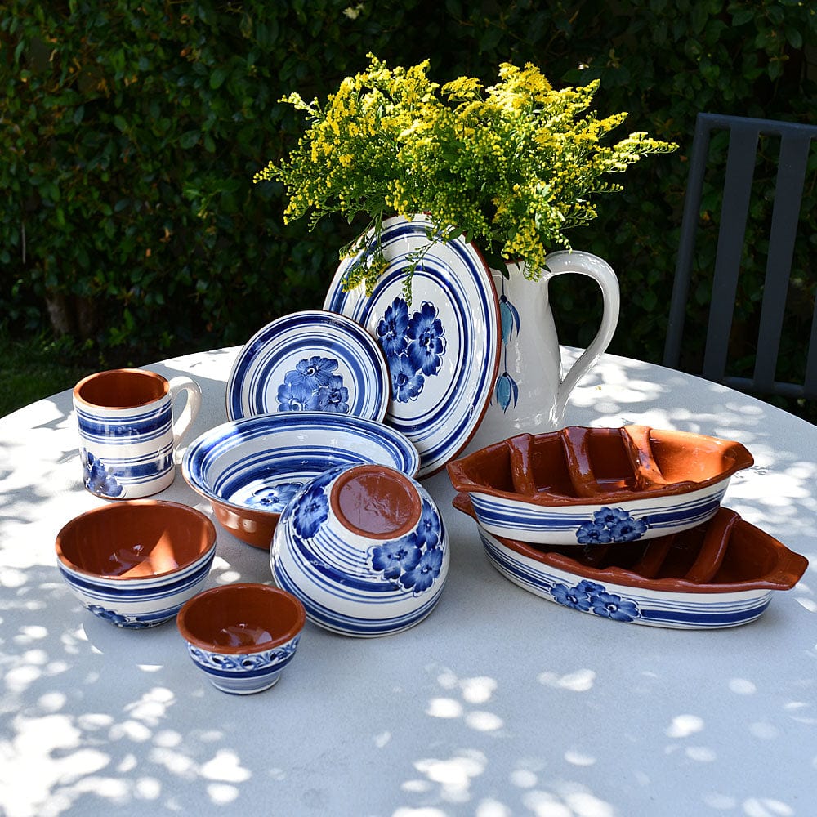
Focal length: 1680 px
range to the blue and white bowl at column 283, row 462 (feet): 6
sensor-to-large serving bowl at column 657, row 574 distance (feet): 5
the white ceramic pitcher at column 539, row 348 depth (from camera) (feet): 6
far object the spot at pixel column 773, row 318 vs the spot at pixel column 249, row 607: spot at pixel column 773, row 318
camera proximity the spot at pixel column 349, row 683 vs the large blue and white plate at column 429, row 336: spot at pixel column 349, row 683
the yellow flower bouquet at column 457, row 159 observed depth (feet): 5
